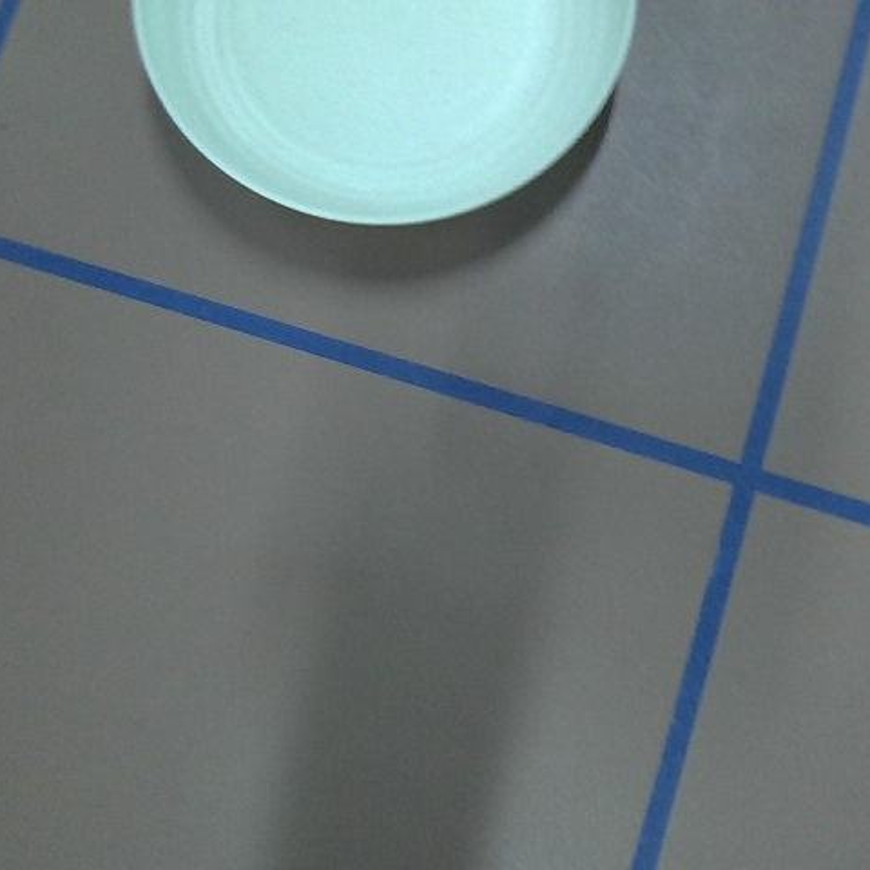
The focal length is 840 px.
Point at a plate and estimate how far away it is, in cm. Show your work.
Location: (354, 109)
Opposite edges: (169, 112), (597, 112)
Size in the image = 597 - 169 = 428 px
True size ≈ 18.9 cm
Depth = focal length · true size / size in the image = 840 · 18.9 / 428 = 37.1 cm
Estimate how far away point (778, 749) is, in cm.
35.7
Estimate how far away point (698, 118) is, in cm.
38.6
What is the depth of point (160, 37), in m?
0.39
